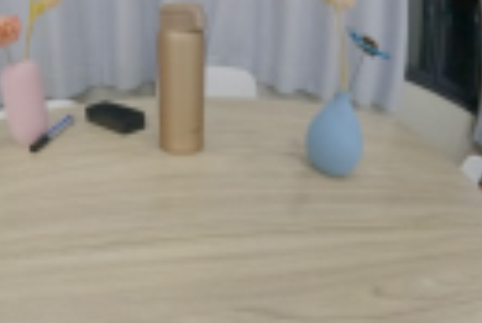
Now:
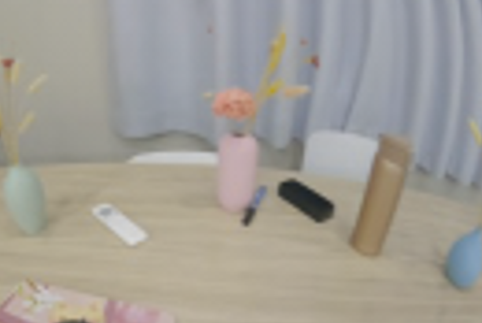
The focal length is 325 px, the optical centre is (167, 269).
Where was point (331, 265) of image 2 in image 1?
[124, 169]
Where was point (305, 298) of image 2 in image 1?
[72, 206]
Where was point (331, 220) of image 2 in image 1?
[142, 130]
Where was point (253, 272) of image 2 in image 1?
[20, 192]
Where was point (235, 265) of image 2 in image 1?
[4, 189]
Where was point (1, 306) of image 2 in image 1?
out of view
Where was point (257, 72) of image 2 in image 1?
[100, 21]
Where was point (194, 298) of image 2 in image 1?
out of view
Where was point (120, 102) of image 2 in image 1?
out of view
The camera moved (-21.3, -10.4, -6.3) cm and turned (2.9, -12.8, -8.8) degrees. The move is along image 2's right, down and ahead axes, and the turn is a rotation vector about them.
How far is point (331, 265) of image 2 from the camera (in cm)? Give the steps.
In image 1: (124, 169)
Lens distortion: too large to triangulate
Depth ≈ 48.3 cm
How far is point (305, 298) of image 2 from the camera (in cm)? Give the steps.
In image 1: (72, 206)
Lens distortion: too large to triangulate
Depth ≈ 43.3 cm
